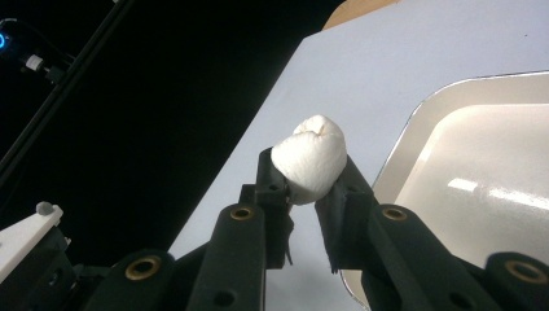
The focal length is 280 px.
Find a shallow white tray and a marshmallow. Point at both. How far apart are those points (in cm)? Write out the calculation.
Shallow white tray: at (464, 172), depth ≈ 16.4 cm
Marshmallow: at (310, 154), depth ≈ 8.3 cm
Gap in the image plane ≈ 10.1 cm
Depth gap = 16.4 - 8.3 = 8.1 cm
Total distance = sqrt(gap in the image plane^2 + depth gap^2) = sqrt(10.1^2 + 8.1^2) = 12.9 cm
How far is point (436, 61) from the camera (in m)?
0.230
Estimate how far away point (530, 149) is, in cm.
14.5
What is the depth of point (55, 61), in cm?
84.1
